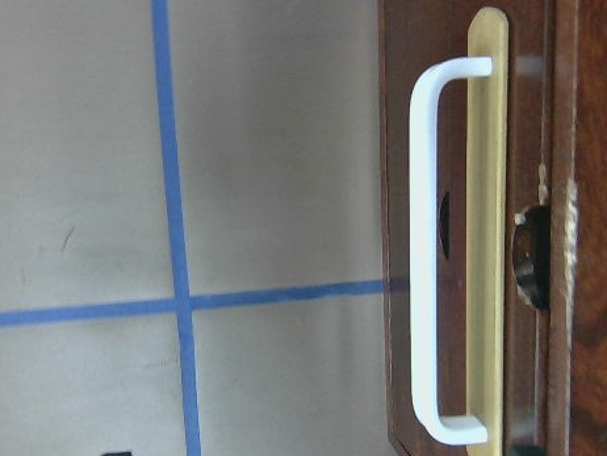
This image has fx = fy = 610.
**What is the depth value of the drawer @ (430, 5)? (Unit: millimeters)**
roughly 324 mm

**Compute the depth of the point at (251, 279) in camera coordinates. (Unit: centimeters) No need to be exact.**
roughly 42 cm

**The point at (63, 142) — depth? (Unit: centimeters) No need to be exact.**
roughly 38 cm

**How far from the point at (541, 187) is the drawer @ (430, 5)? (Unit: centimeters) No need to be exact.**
roughly 14 cm

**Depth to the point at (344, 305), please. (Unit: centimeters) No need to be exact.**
roughly 43 cm

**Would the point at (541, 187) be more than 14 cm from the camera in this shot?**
yes

